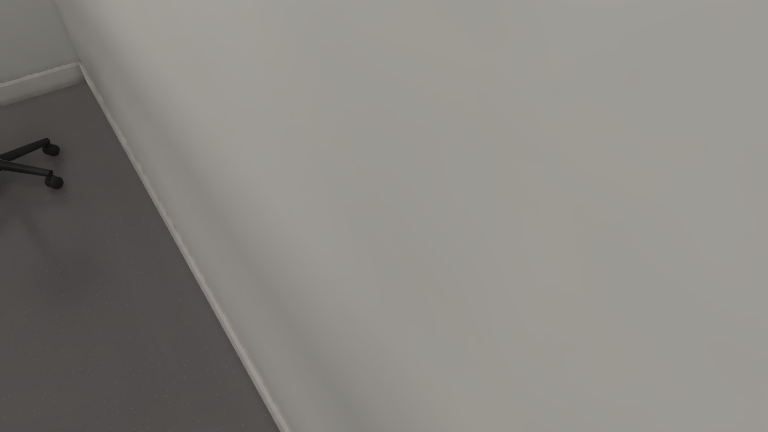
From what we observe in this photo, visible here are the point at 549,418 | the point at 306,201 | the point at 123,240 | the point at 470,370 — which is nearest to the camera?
the point at 549,418

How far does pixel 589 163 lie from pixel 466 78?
0.195 feet

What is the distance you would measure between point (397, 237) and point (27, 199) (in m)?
2.261

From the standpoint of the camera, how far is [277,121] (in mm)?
446

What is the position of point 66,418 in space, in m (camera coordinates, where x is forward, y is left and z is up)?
(1.447, 0.762, -0.486)

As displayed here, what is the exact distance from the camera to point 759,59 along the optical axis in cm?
12.5

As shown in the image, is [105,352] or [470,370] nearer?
[470,370]

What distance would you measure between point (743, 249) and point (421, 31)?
136 mm

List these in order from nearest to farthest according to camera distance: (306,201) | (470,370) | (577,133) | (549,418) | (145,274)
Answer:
(577,133), (549,418), (470,370), (306,201), (145,274)

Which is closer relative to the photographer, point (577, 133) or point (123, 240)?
point (577, 133)

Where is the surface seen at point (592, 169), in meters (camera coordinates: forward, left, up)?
(0.181, -0.062, 0.014)

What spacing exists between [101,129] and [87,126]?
8.2cm

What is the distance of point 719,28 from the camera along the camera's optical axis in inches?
5.11

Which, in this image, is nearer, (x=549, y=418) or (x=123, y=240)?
(x=549, y=418)

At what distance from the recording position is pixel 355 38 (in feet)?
0.923

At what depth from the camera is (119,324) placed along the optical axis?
1.670 meters

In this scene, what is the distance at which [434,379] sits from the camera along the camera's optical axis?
37.7cm

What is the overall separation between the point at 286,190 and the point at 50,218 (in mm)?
1906

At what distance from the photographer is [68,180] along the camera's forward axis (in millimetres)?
2259

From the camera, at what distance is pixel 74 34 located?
2417 mm

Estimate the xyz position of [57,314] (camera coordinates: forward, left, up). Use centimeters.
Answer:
(172.0, 93.2, -28.1)

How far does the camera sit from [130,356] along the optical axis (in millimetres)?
1578

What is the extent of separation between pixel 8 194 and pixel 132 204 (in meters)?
0.519
